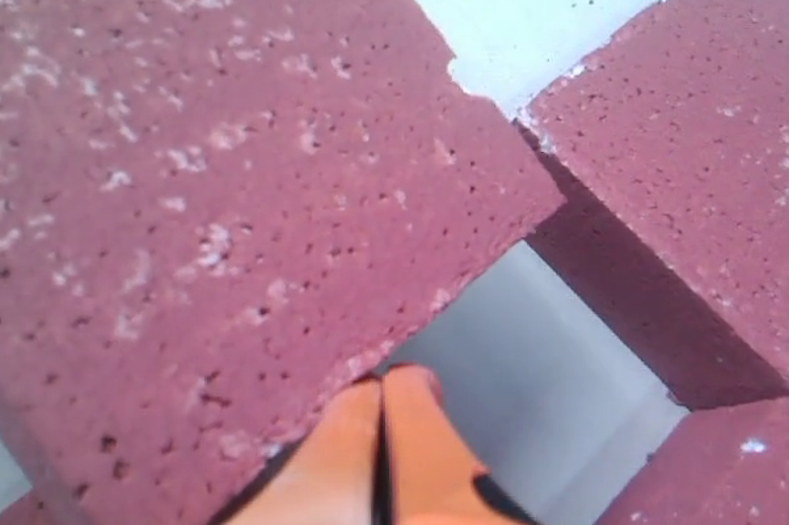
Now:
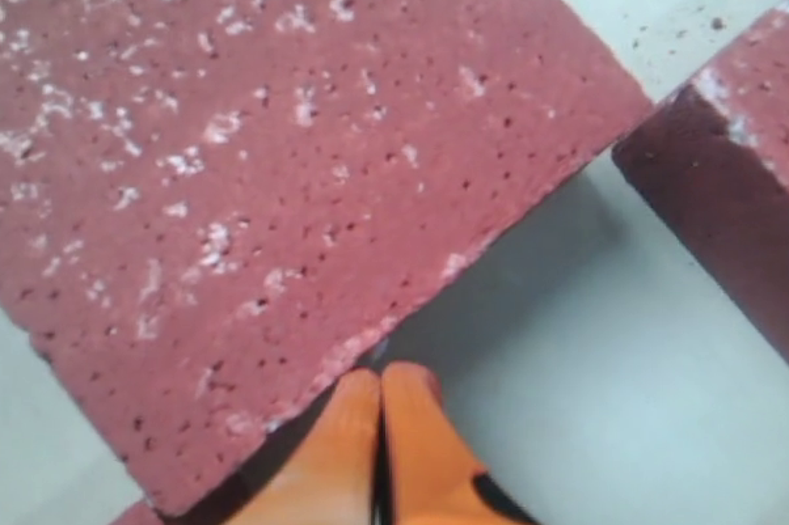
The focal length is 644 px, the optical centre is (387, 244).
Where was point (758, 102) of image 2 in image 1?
[554, 128]
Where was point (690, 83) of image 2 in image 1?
[514, 119]
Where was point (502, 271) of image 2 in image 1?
hidden
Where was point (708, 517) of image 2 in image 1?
[566, 442]
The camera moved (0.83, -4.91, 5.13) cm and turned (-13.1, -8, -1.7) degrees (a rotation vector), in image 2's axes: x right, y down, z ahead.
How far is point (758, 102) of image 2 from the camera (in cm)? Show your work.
Match in image 1: (554, 128)
Lens distortion: small
With the camera's turn undone = (554, 128) rotated by (13.1, 8, 1.7) degrees = (677, -37)
Disparity in y = -37 - 102 = -139 px
Pixels from centre = -37 - 244 = -281 px
Depth = (focal length * move down - pixels from centre * move ahead) / disparity = (644 * (-4.91) - (-281) * 5.13) / (-139) = (-3162.04 - (-1441.53)) / (-139) = -1720.51 / (-139) = 12.4 cm
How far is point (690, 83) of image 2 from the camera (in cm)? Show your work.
Match in image 1: (514, 119)
Lens distortion: small
With the camera's turn undone = (514, 119) rotated by (13.1, 8, 1.7) degrees = (631, -47)
Disparity in y = -47 - 83 = -130 px
Pixels from centre = -47 - 244 = -291 px
Depth = (focal length * move down - pixels from centre * move ahead) / disparity = (644 * (-4.91) - (-291) * 5.13) / (-130) = (-3162.04 - (-1492.83)) / (-130) = -1669.21 / (-130) = 12.8 cm
